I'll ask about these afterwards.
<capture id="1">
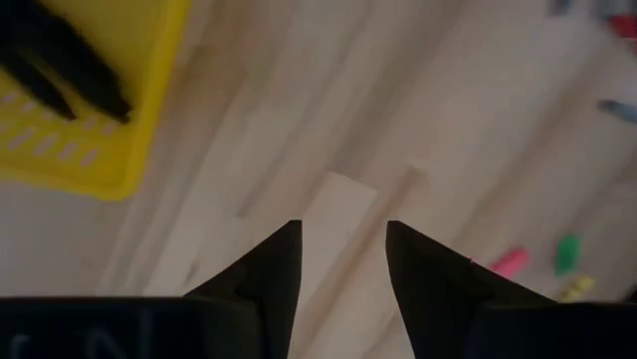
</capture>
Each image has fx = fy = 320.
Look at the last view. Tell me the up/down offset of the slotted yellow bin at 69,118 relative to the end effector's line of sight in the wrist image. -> 0.035 meters up.
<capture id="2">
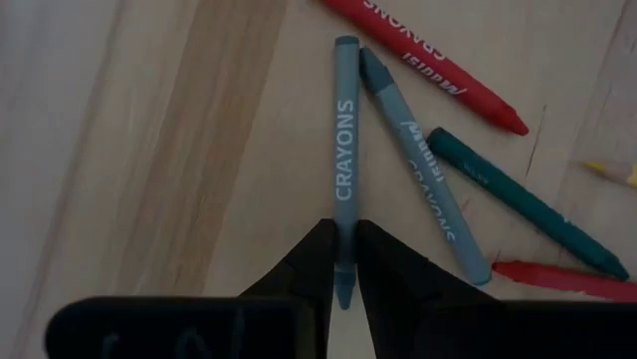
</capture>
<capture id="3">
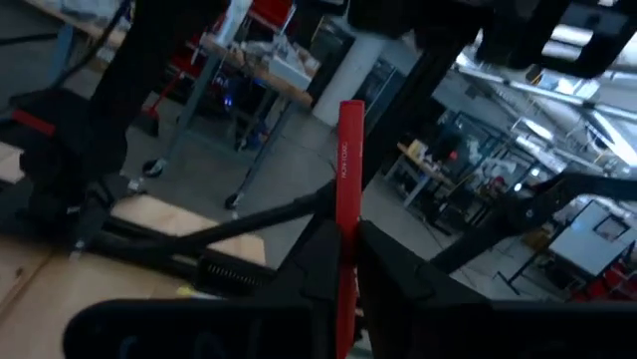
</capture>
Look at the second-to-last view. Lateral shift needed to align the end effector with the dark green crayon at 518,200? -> 0.056 meters right.
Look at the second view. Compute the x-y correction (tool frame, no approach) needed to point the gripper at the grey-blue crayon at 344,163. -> 0.003 meters left, 0.026 meters up.
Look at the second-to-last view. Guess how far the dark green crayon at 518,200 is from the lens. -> 0.106 meters.
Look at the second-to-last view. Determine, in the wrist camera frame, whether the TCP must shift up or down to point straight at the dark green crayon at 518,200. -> Up.
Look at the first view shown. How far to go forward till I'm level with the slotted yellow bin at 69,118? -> 0.033 meters.
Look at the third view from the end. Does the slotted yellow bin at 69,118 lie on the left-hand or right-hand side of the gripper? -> Left.
